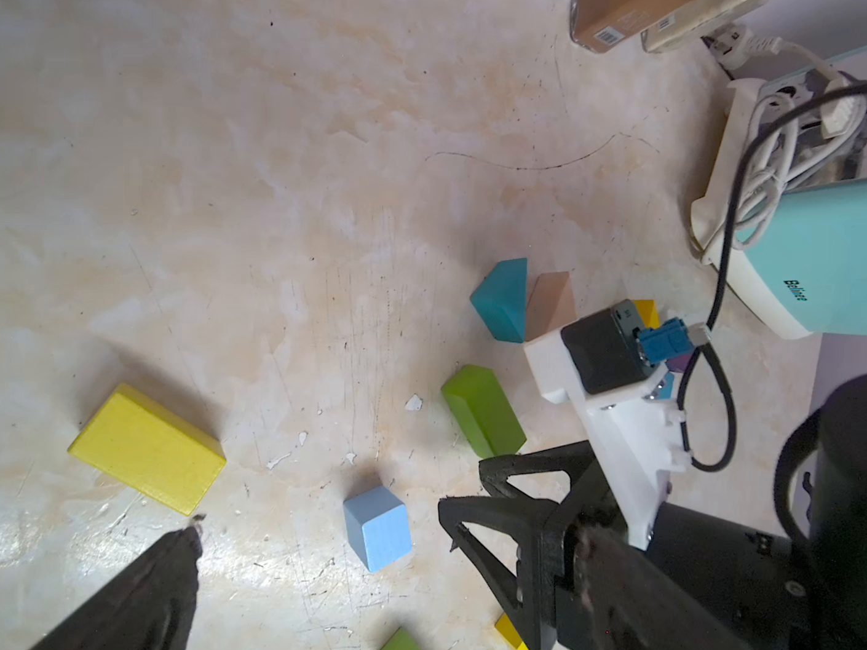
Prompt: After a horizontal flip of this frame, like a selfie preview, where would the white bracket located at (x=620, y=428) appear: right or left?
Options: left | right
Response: left

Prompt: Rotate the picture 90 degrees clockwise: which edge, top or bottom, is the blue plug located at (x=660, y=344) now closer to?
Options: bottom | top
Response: bottom

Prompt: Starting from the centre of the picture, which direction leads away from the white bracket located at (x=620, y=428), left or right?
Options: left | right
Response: left

